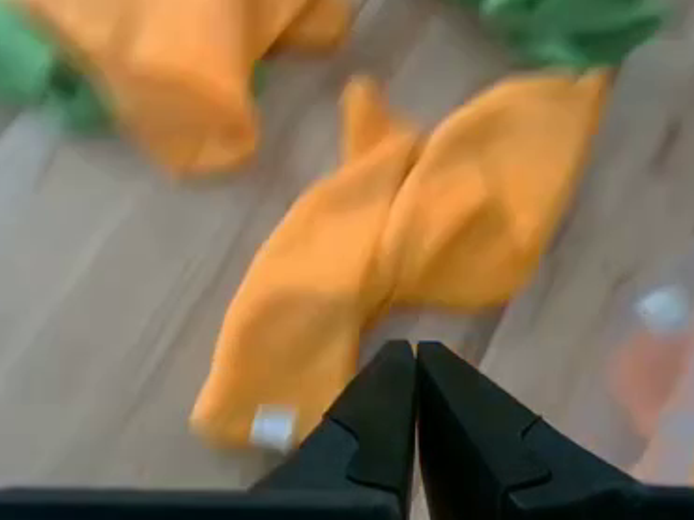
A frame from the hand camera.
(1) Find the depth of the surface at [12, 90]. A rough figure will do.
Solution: ~14 inches
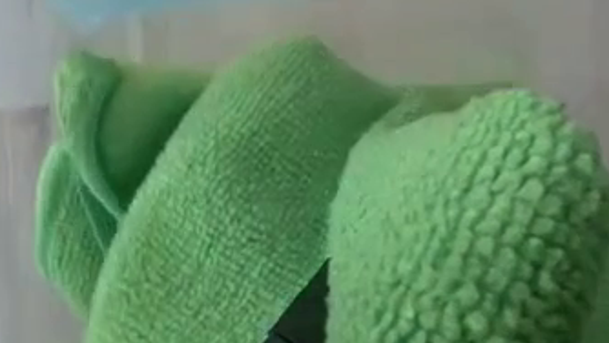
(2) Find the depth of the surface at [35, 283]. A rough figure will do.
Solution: ~10 inches
